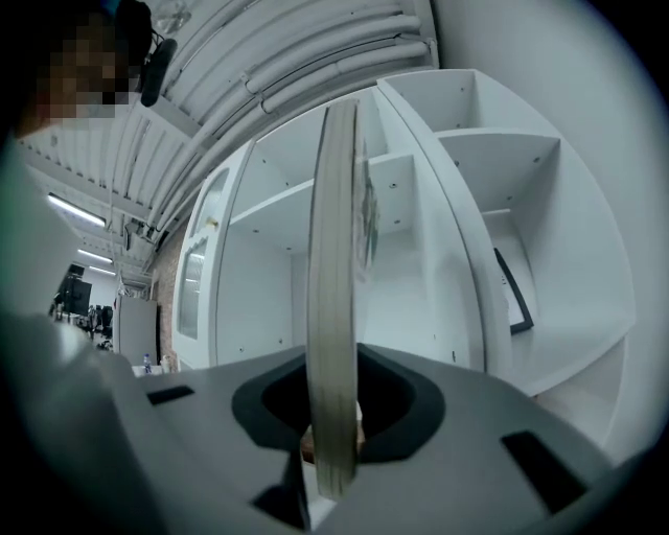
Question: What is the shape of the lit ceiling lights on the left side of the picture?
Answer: The lit ceiling lights are long, straight and narrow.

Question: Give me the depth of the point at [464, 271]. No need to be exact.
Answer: 5 inches from the camera.

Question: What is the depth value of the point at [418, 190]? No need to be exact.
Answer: 8 inches, roughly.

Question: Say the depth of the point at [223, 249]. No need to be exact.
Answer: The depth is 12 inches.

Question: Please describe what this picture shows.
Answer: The picture shows a wide-angle view from a gripper holding a thick book upright in front of mostly empty white shelves, beneath a white ceiling with exposed pipes.

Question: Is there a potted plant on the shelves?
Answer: No, there is no potted plant on the shelves.

